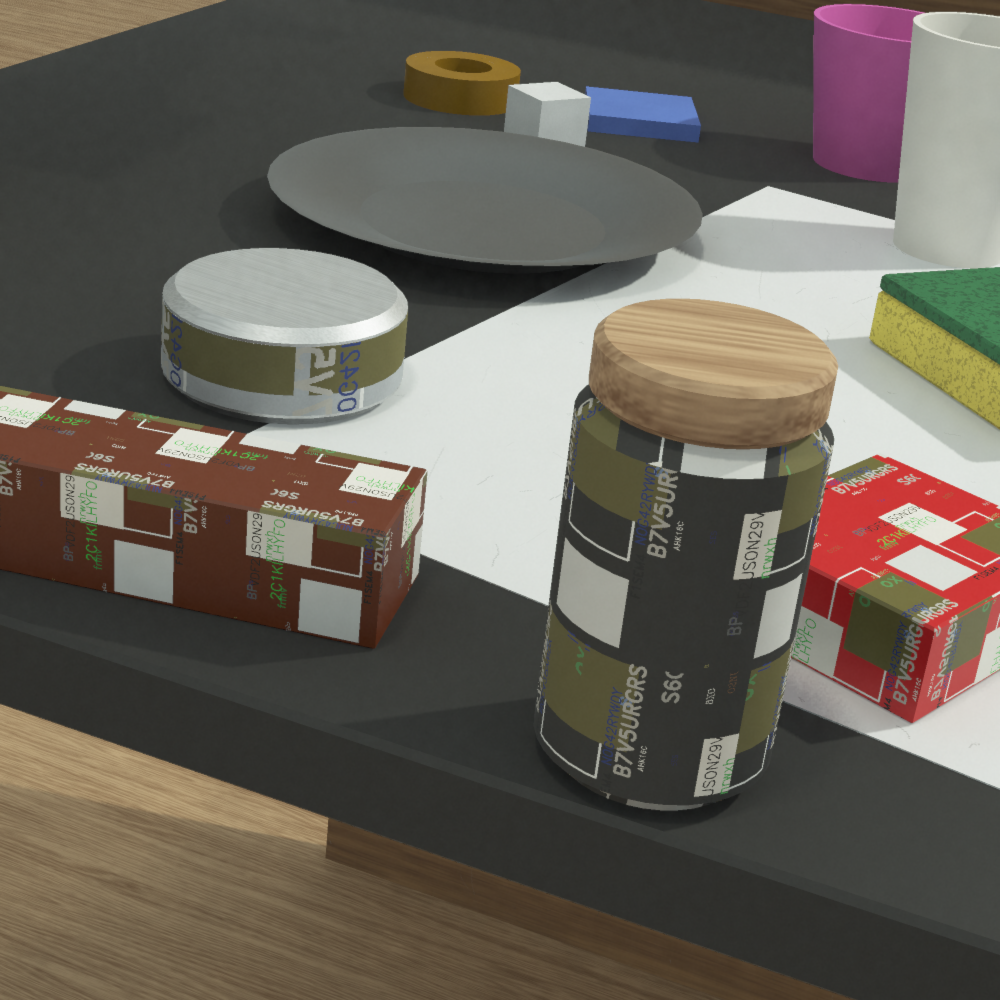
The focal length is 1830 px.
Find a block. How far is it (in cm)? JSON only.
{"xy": [547, 112], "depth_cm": 91.9}
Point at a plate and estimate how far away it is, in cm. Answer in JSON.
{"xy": [484, 198], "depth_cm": 84.9}
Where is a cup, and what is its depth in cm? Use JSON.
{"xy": [860, 88], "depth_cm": 93.1}
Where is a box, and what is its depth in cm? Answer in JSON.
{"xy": [902, 588], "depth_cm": 49.4}
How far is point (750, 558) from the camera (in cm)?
40.9
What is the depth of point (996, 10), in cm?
125.9
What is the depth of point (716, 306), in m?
0.435
